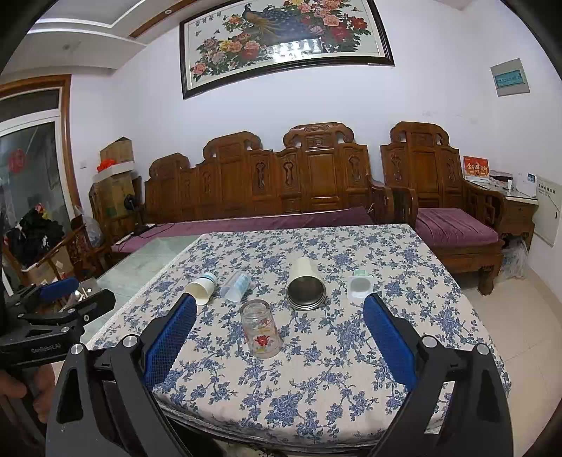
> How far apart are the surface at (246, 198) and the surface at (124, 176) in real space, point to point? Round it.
Approximately 1.4 metres.
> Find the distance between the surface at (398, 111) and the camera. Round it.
Approximately 1.3 metres.
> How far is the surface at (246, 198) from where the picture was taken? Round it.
Approximately 1.7 metres.
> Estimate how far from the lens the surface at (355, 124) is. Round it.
Approximately 1.4 metres.
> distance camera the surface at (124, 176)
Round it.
Approximately 1.8 metres.
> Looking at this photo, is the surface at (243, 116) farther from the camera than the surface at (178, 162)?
No.
